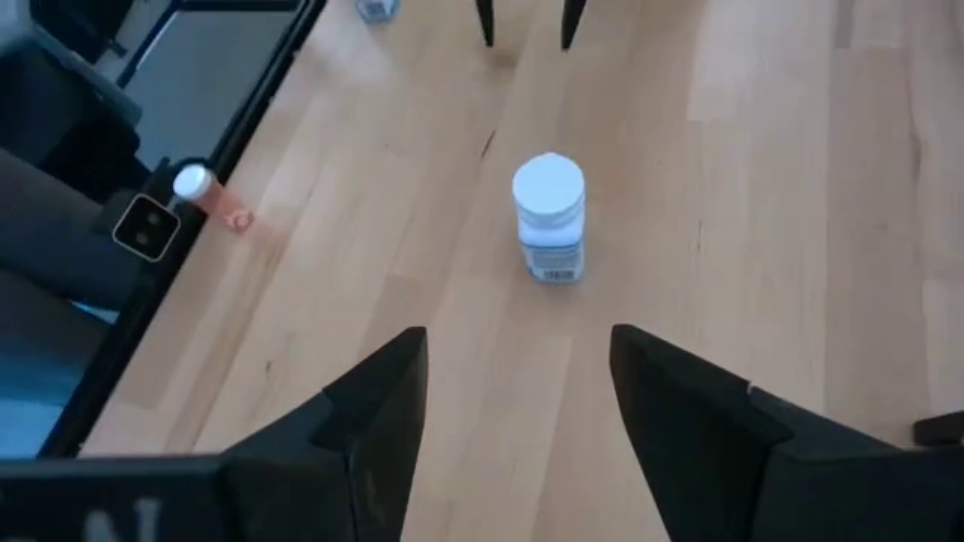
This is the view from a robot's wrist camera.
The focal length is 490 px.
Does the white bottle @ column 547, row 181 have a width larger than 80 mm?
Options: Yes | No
No
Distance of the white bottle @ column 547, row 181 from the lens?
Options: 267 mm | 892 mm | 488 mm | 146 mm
267 mm
